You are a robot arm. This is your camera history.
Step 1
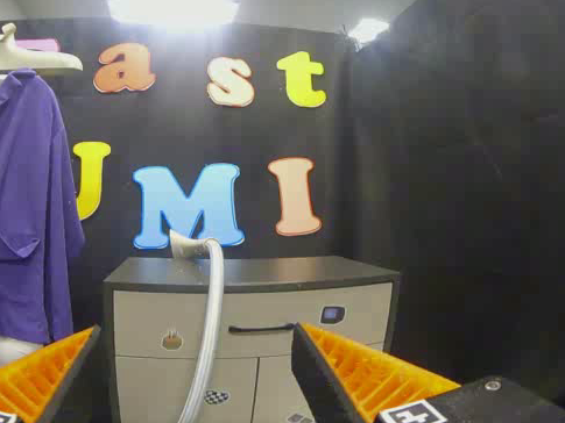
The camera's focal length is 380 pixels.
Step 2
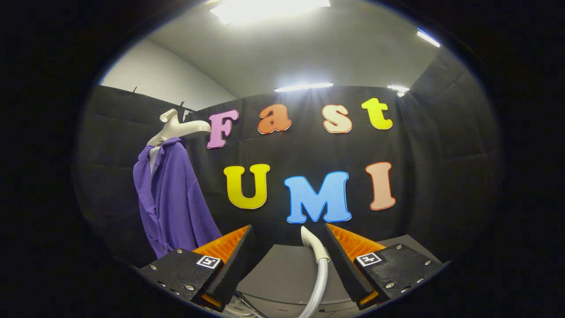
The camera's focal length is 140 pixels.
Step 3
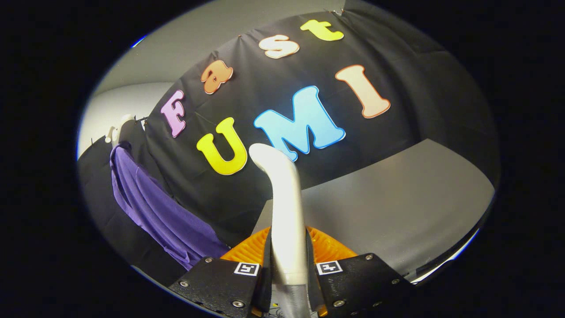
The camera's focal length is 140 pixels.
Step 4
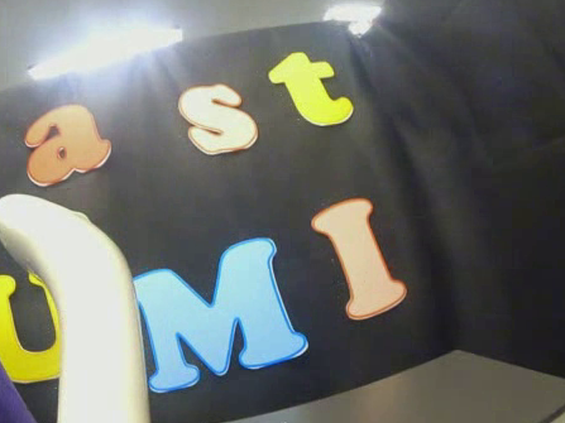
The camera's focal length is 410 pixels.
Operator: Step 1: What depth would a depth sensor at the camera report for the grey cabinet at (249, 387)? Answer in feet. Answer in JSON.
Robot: {"estimate_ft": 2.1}
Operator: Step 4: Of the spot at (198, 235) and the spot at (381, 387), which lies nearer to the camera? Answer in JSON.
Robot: {"estimate": "spot at (381, 387)"}
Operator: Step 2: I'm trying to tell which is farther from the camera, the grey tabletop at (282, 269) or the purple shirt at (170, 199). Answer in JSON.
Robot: {"estimate": "grey tabletop"}
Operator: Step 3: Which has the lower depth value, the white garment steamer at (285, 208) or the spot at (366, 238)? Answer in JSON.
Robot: {"estimate": "white garment steamer at (285, 208)"}
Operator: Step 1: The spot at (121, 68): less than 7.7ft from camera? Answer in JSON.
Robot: {"estimate": true}
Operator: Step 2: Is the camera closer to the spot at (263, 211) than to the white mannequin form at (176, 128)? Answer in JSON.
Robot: {"estimate": false}
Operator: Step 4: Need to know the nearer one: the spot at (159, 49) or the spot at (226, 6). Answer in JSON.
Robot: {"estimate": "spot at (159, 49)"}
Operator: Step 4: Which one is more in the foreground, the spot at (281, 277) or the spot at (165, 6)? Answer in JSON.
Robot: {"estimate": "spot at (281, 277)"}
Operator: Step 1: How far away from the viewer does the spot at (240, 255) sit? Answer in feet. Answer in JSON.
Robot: {"estimate_ft": 3.9}
